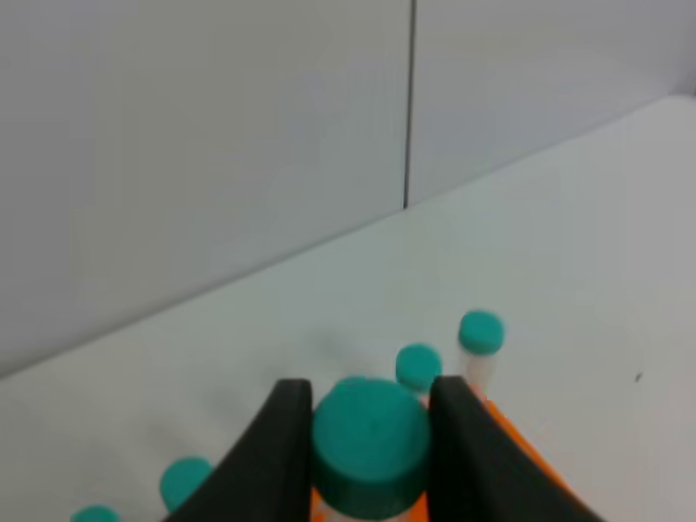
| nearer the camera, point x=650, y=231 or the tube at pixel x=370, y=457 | The tube at pixel x=370, y=457. |
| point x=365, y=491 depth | 9.8 centimeters. |
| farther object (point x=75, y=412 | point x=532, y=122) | Point x=532, y=122. |
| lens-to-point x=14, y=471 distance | 38.8 centimeters. |
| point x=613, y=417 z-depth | 42.1 centimeters. |
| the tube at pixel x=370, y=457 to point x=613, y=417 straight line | 36.4 centimeters. |
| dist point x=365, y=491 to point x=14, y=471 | 36.2 centimeters. |
